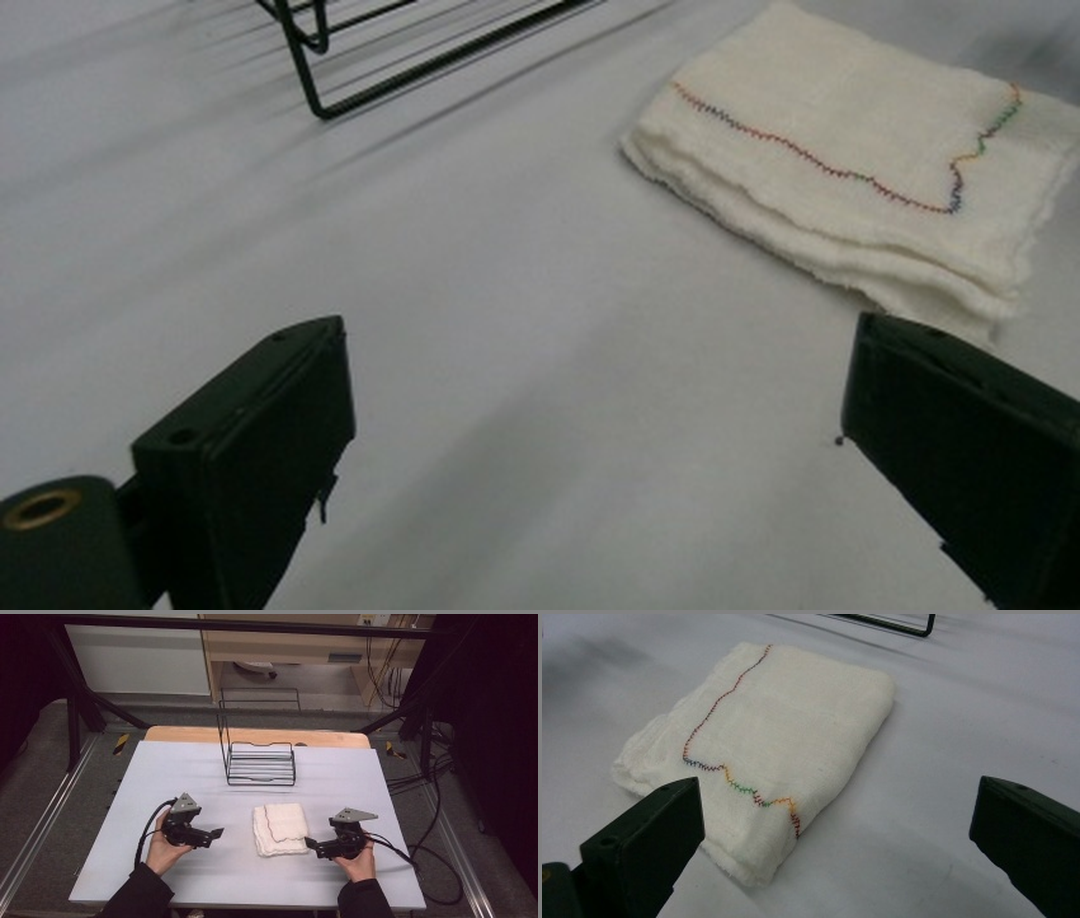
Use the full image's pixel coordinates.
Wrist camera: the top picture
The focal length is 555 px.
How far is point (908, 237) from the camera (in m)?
0.18
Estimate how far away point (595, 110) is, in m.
0.23
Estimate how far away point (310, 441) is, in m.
0.08
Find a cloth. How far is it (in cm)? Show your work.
Pixel: (866, 164)
Endpoints: (670, 83), (1036, 230)
Apparent size = sqrt((1036 - 670)^2 + (230 - 83)^2) = 394 px
True size ≈ 14.3 cm
Distance = focal length * true size / apparent size = 555 * 14.3 / 394 = 20.1 cm
